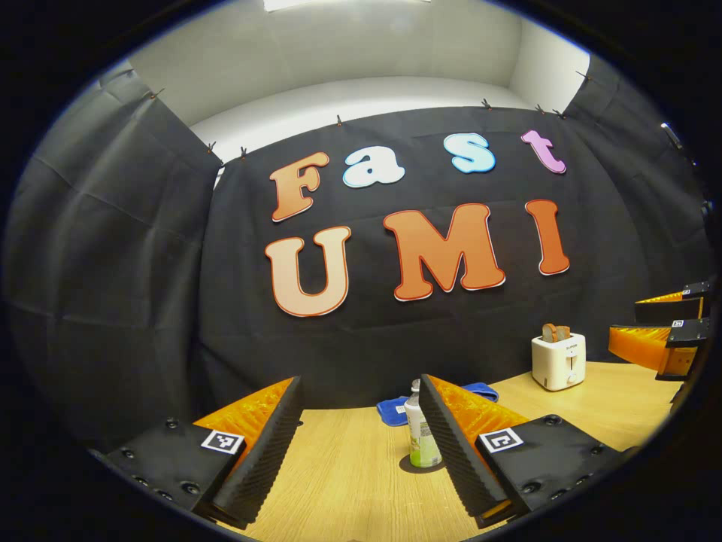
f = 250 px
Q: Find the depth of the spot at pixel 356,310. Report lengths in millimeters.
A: 635 mm
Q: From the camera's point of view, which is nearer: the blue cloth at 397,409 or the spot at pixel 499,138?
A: The blue cloth at 397,409
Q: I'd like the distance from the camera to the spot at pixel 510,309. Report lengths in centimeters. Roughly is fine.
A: 62 cm
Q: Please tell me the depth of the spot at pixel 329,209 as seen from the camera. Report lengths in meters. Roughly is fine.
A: 0.73 m
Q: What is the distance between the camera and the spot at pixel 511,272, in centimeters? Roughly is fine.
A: 63 cm
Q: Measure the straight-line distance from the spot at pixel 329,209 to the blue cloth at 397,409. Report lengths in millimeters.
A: 695 mm
